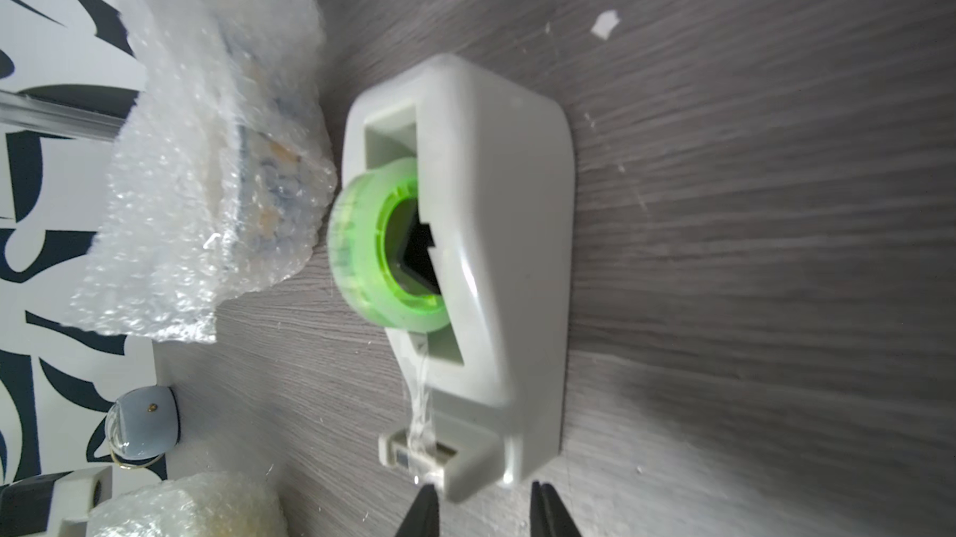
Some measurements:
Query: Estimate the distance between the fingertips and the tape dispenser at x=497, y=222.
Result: 68mm
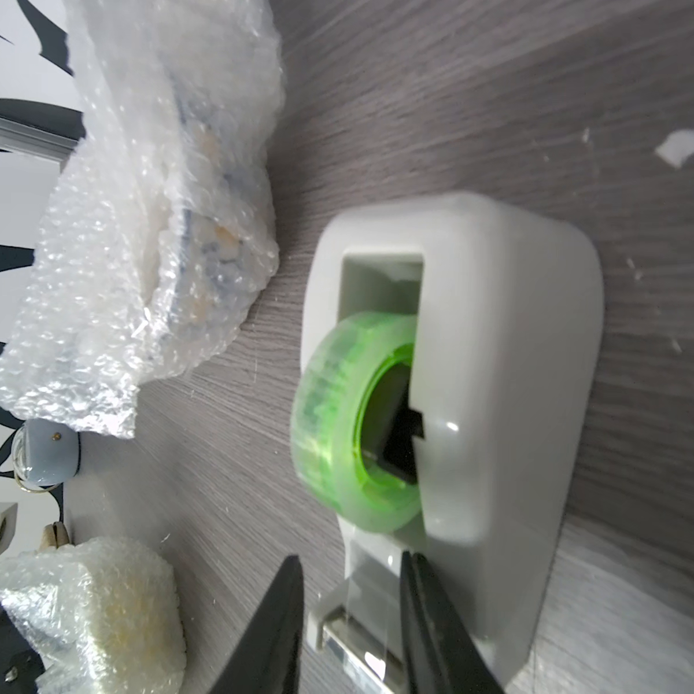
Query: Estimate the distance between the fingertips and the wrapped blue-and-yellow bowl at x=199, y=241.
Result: 114mm
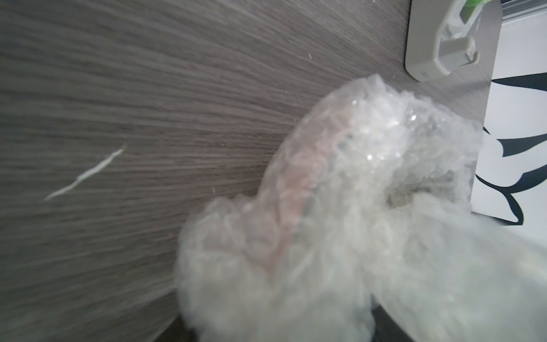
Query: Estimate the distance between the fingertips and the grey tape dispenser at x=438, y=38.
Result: 209mm
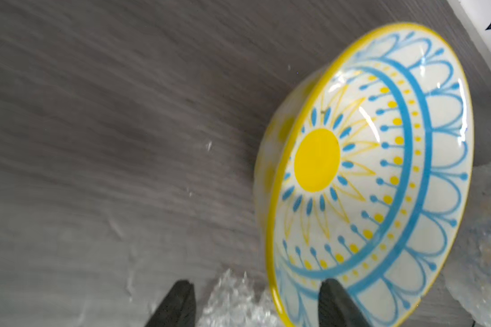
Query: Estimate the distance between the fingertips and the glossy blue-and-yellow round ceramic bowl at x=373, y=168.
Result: 98mm
